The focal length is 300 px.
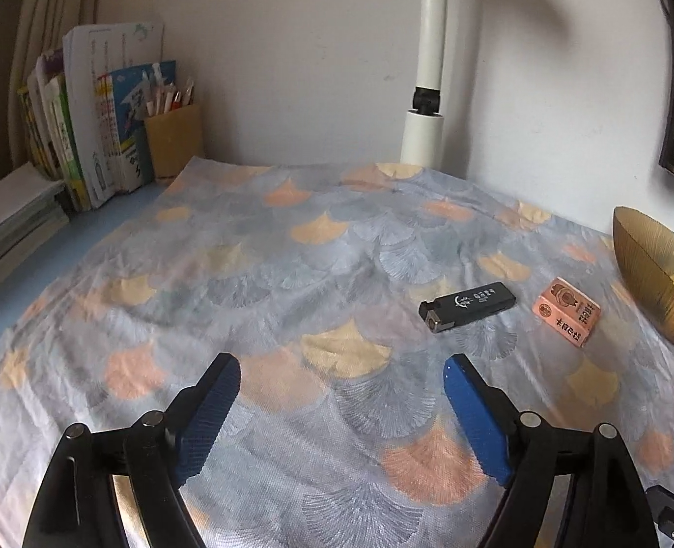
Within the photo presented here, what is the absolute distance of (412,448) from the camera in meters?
0.133

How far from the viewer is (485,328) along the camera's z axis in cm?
19.9

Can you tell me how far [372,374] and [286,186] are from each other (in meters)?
0.265

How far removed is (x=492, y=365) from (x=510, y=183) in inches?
12.54

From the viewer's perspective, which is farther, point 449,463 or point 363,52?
point 363,52

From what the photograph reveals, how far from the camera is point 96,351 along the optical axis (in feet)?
0.530

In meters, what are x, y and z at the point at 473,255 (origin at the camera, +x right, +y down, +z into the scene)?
(0.132, -0.018, 0.271)

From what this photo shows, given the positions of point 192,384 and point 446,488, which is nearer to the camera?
point 446,488

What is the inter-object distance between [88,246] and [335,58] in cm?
40.5

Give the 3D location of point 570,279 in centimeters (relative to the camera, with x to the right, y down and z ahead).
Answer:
(24.3, 0.6, 24.6)

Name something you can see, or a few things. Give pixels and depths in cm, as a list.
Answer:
- yellow pen holder (173,137): 38.0 cm
- white lamp post (429,80): 27.1 cm
- small orange box (569,310): 18.5 cm
- black lighter (466,305): 20.2 cm
- patterned cloth (294,262): 25.2 cm

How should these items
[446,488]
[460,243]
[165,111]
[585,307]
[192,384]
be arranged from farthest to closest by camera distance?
[165,111], [460,243], [585,307], [192,384], [446,488]

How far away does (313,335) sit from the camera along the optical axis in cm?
19.2

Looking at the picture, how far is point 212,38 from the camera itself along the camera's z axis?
348mm

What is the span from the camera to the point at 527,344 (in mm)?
185

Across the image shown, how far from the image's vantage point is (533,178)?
1.175ft

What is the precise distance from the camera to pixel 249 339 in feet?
0.607

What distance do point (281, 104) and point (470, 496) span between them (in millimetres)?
490
